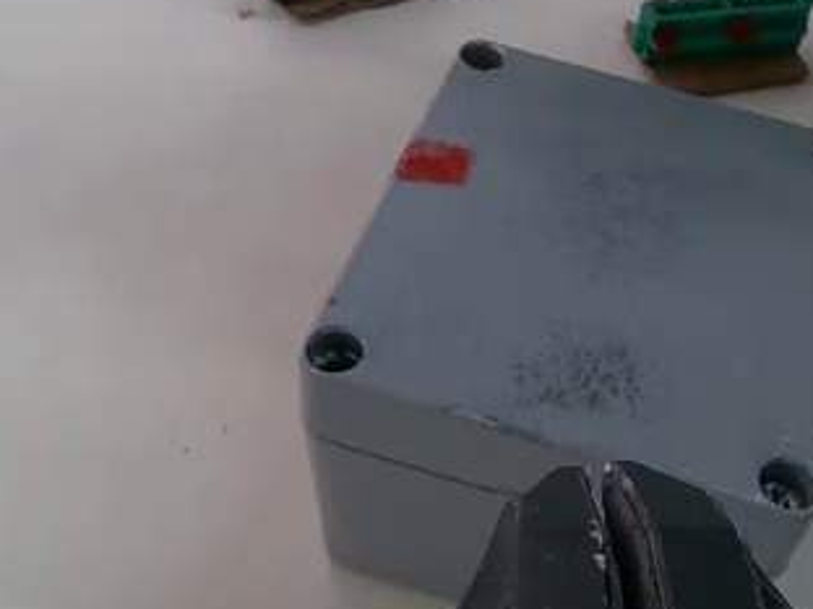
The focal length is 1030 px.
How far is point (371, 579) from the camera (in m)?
0.156
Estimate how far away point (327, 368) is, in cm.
12.4
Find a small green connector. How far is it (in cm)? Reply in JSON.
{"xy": [767, 22], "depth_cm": 23.3}
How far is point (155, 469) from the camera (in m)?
0.162
